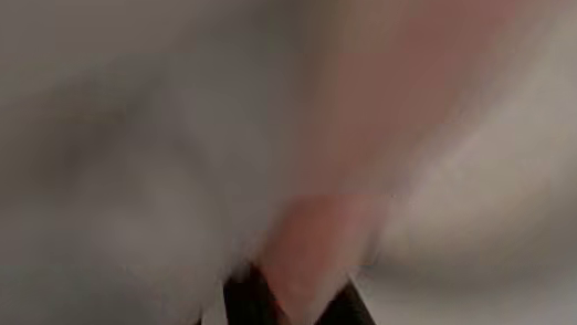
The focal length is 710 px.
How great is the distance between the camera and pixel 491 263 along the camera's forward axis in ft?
1.494

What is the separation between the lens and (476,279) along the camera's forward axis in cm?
46.0

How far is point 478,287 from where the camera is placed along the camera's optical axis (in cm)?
46.3

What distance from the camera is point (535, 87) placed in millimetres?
399

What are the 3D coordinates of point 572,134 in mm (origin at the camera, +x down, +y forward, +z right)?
(-14, 417, 153)

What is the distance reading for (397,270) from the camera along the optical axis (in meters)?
0.447

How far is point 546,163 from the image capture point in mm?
424

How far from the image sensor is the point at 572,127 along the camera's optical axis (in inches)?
16.35

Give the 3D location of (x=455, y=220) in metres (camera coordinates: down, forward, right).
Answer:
(0.035, 0.437, 0.097)

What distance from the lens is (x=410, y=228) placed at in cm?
43.4

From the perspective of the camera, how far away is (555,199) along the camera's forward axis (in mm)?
438
